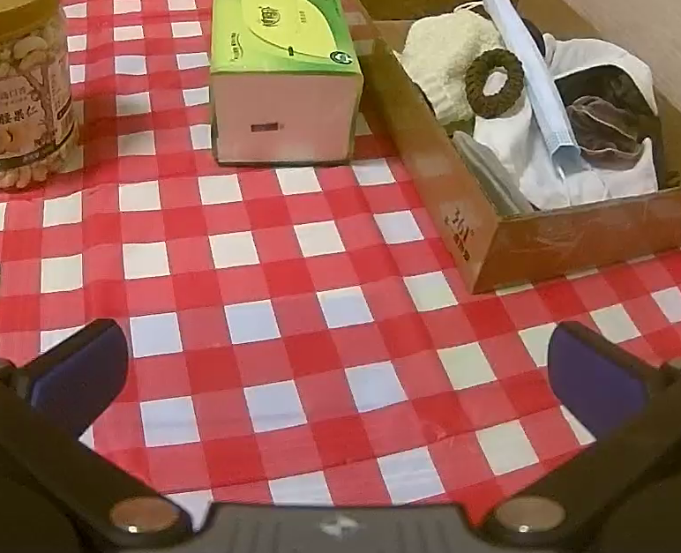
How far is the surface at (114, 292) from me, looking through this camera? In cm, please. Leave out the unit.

37.8

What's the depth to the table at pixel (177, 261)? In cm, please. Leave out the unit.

39.9

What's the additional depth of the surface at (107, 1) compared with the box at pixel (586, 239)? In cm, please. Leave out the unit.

19.2

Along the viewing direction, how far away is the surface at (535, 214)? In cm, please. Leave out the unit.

36.7

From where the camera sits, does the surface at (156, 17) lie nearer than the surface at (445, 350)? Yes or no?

No.

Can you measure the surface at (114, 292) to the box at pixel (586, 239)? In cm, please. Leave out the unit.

29.5

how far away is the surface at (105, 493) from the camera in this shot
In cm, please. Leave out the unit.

6.6

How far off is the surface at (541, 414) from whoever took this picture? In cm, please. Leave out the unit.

35.5

